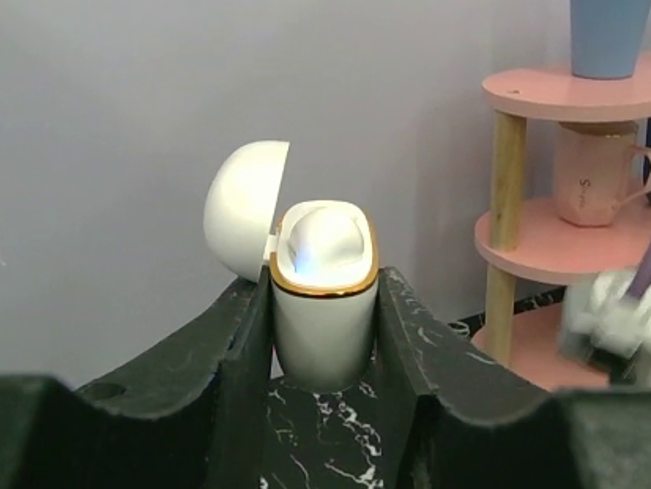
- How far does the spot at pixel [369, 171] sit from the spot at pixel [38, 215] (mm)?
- Approx. 358 mm
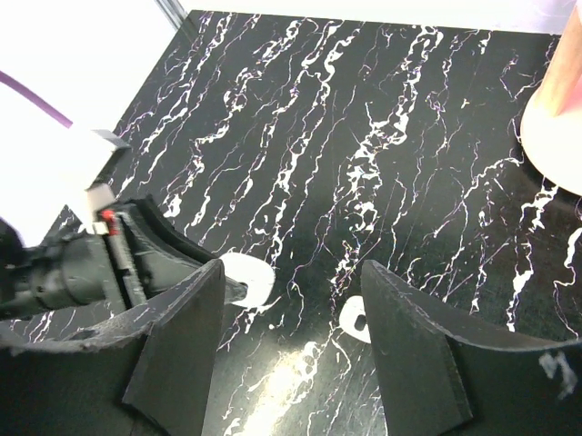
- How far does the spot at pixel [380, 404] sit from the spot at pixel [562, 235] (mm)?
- Approx. 270 mm
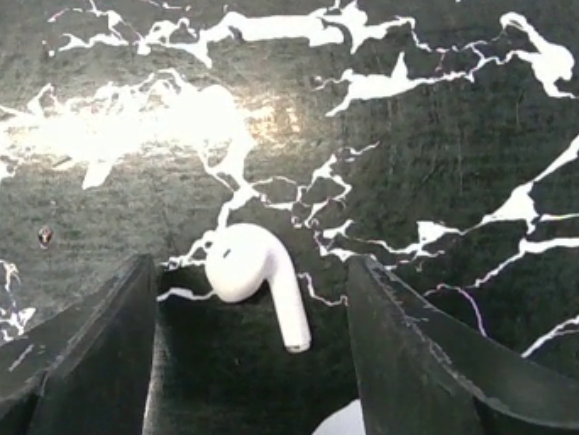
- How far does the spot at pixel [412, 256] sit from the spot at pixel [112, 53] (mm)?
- Approx. 87 mm
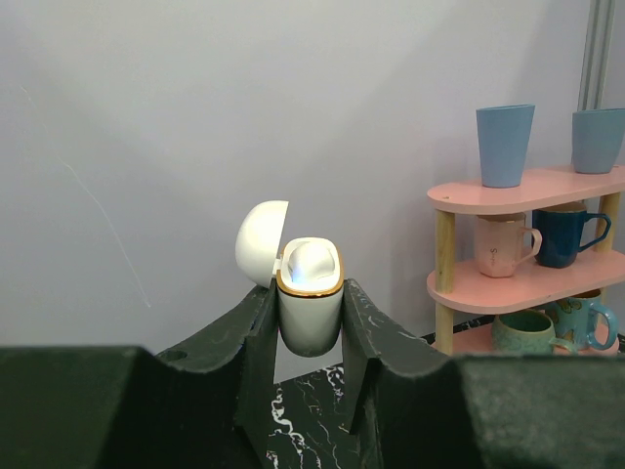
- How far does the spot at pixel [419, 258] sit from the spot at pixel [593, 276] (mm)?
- Approx. 305 mm
